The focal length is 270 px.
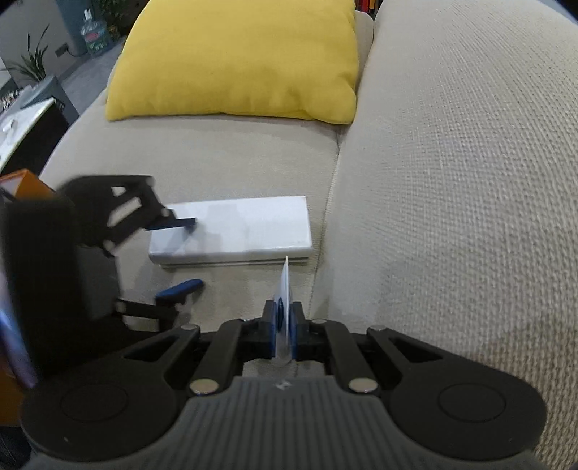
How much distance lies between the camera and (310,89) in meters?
0.29

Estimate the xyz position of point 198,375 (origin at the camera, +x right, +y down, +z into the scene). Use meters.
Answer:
(-0.023, 0.033, 0.062)

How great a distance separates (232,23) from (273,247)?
1.089 feet

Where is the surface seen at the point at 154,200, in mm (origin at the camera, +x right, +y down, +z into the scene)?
(-107, -38, 197)

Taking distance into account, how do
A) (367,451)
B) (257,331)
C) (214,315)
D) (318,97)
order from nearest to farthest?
1. (367,451)
2. (257,331)
3. (214,315)
4. (318,97)

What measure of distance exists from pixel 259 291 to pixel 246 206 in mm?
78

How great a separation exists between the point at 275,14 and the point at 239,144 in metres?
0.20

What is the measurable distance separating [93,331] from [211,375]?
11.0 cm

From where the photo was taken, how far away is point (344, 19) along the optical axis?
0.848ft

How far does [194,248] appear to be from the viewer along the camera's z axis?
23.3cm

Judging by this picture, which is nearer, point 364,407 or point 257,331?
point 364,407

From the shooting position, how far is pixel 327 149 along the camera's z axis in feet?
1.02

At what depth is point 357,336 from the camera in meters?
0.09

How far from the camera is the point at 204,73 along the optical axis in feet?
1.02

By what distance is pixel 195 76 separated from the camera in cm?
31.4

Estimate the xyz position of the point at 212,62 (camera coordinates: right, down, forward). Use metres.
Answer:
(-0.107, -0.257, 0.302)

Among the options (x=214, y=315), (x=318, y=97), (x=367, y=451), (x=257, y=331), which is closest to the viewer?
(x=367, y=451)

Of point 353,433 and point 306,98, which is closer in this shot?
point 353,433

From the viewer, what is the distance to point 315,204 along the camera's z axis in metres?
0.28

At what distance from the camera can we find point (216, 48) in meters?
0.29

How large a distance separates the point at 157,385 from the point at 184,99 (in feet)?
1.32

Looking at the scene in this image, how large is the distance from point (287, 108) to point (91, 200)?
27.5 cm

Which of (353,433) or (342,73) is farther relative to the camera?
(342,73)
